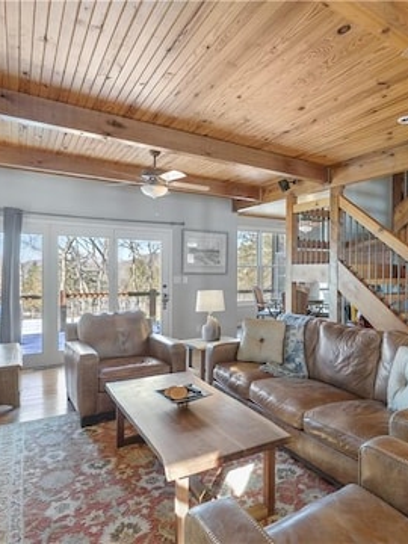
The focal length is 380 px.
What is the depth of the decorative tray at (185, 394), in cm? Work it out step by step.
Opposite edges: (164, 397), (207, 393)
True span ≈ 28.2 cm
Span in the image = √((207 − 164)² + (397 − 393)²) = 43 px
Distance = focal length × true span ÷ span in the image = 380 × 28.2 ÷ 43 = 249.2 cm
